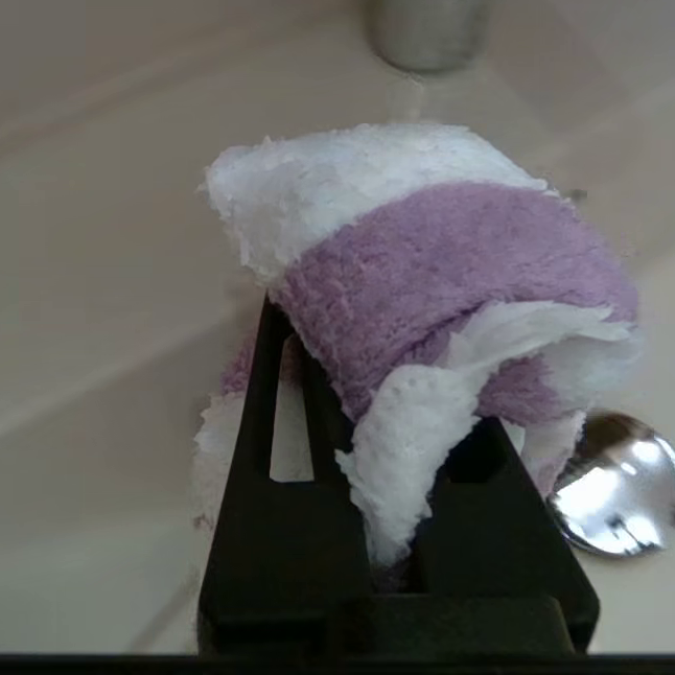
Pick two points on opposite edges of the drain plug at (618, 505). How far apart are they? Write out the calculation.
Actual size ≈ 6.6 cm
Opposite edges: (595, 554), (655, 430)
Size in the image = √((655 - 595)² + (554 - 430)²) = 138 px
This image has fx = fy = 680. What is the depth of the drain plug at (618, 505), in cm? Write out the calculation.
Distance = focal length × actual size / size in the image = 680 × 6.6 / 138 = 32.5 cm
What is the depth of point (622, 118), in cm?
30.1
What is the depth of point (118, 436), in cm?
26.8
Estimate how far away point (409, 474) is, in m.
0.076
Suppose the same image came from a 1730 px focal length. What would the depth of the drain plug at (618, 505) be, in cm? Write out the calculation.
Distance = focal length × actual size / size in the image = 1730 × 6.6 / 138 = 82.7 cm
